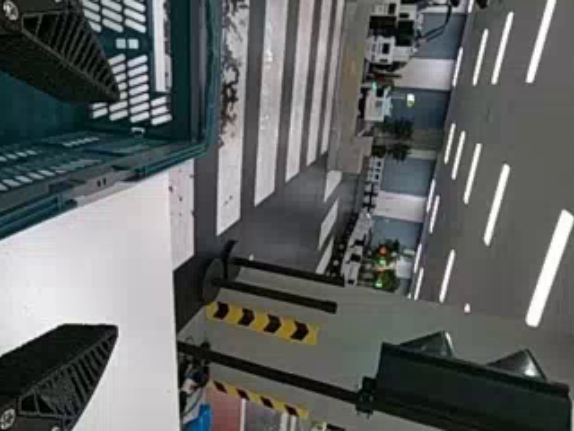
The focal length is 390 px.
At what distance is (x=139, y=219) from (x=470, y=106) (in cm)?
1041.4

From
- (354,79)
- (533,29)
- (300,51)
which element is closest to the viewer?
(300,51)

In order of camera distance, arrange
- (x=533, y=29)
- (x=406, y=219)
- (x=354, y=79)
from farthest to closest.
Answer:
(x=406, y=219), (x=354, y=79), (x=533, y=29)

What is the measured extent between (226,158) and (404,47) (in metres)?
7.767

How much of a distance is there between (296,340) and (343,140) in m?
4.946

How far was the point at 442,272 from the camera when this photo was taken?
933.7cm

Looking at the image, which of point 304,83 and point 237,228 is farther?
point 304,83

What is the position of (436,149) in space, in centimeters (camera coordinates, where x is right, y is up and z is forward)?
(510.6, 225.5, 1362.4)

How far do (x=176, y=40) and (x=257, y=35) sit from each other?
8.778ft

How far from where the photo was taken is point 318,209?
6.570 metres

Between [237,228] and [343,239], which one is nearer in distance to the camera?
[237,228]

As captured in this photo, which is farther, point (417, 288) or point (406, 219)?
point (406, 219)

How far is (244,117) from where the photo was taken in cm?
283.2

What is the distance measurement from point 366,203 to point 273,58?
11.595m

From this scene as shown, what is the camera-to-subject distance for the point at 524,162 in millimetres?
5142

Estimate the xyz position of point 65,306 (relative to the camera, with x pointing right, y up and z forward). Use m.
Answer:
(-0.263, -0.108, 0.446)

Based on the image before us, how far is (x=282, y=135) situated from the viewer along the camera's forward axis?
12.515 feet

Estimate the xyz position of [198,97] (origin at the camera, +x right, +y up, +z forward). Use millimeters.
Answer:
(-87, 115, 375)

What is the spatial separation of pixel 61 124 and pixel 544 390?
74.28 inches

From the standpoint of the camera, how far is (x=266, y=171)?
351.6 centimetres

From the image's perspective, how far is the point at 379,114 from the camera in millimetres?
8835

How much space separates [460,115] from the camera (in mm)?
10864

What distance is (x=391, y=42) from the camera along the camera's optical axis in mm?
8272
